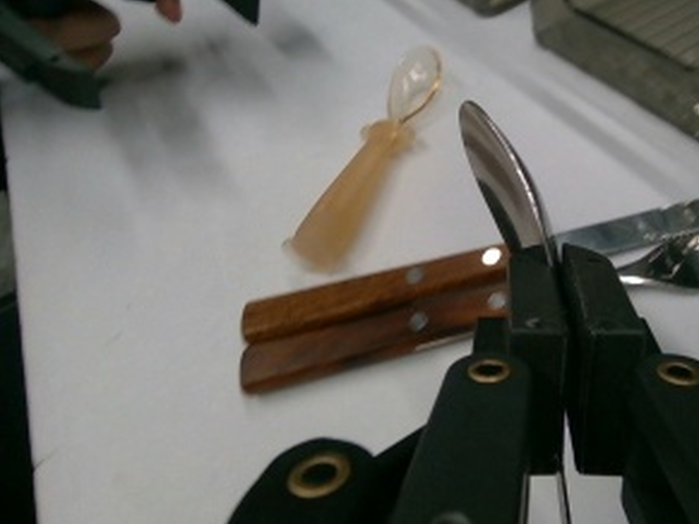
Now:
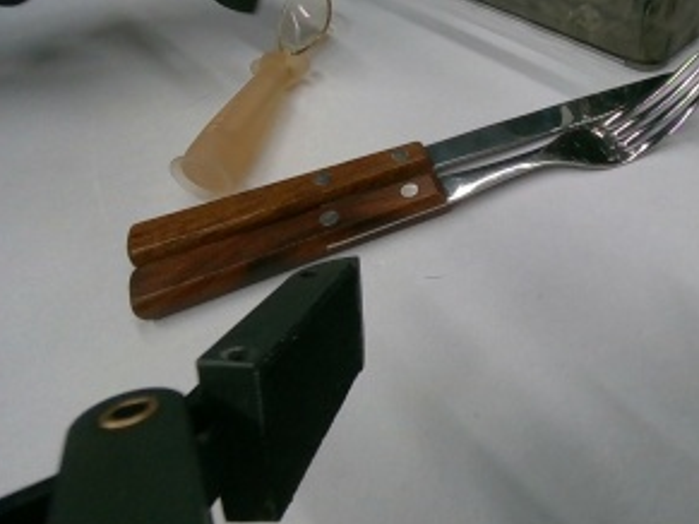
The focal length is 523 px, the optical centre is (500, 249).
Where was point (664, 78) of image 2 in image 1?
out of view
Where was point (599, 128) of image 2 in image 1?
[695, 243]
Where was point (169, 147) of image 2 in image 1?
[282, 213]
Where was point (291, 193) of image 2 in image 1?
[387, 288]
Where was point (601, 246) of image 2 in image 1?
hidden
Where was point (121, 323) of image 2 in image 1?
[230, 394]
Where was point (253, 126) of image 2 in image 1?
[358, 202]
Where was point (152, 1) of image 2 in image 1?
[281, 41]
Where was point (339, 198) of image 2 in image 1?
[430, 297]
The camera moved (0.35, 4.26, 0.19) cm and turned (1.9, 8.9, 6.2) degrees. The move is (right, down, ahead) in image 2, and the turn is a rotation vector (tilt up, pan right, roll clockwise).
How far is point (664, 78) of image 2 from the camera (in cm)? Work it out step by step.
Match in image 1: out of view, so can't triangulate
Estimated depth ≈ 20.3 cm
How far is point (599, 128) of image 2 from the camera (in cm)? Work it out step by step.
Match in image 1: (695, 243)
Lens distortion: small
Corrected for the turn = (695, 243) rotated by (-1.9, -8.9, -6.2) degrees = (606, 244)
Disparity in y = 244 - 128 = 116 px
Pixels from centre = 244 - 249 = -5 px
Depth = (focal length · move down - pixels from centre · move ahead) / disparity = (523 · 4.26 - (-5) · 0.19) / 116 = (2227.98 - (-0.95)) / 116 = 2228.93 / 116 = 19.2 cm
